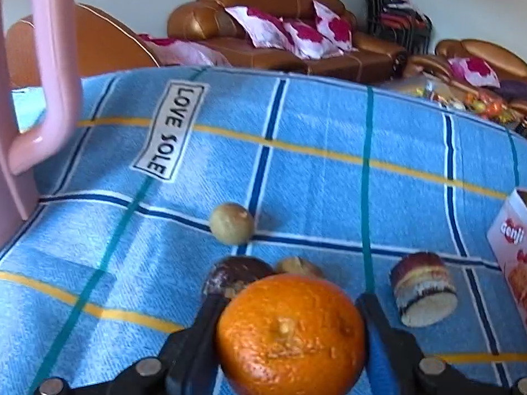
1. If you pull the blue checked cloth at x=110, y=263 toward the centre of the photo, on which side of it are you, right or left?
Right.
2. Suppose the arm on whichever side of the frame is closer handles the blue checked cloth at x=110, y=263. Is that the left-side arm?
Yes.
